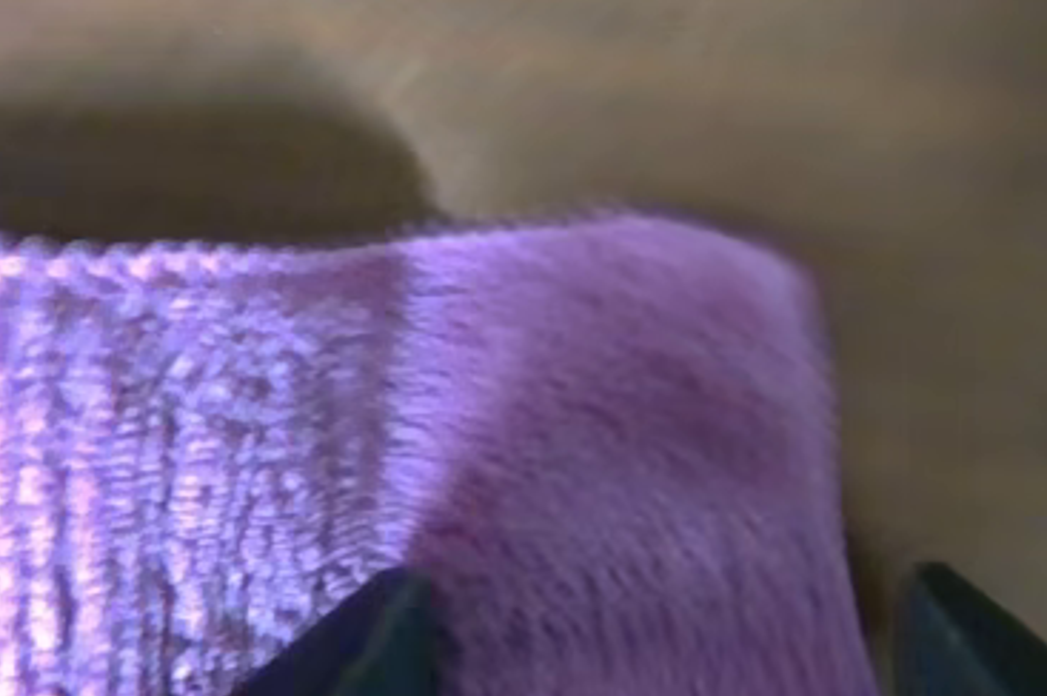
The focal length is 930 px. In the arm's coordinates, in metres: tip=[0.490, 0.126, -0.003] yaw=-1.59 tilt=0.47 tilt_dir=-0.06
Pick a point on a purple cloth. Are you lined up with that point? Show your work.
Purple cloth: pixel (104, 446)
Spot straight below the gripper: (648, 631)
Error right in the picture: about -0.055 m
Error up in the picture: about 0.019 m
Picture right, in the arm's axes = (cos(yaw), sin(yaw)) = (cos(-1.59), sin(-1.59)) = (-0.019, -1.000)
Picture up, in the arm's axes = (-sin(yaw), cos(yaw)) = (1.000, -0.019)
Move = error right * picture right + error up * picture up = -0.055 * (-0.019, -1.000) + 0.019 * (1.000, -0.019) = (0.020, 0.055) m
New position = tip + move = (0.490, 0.126) + (0.020, 0.055) = (0.510, 0.181) m
Length of the move = sqrt(0.020^2 + 0.055^2) = 0.059 m
Lined up (within 0.02 m)? 0.059 >= 0.02, so no
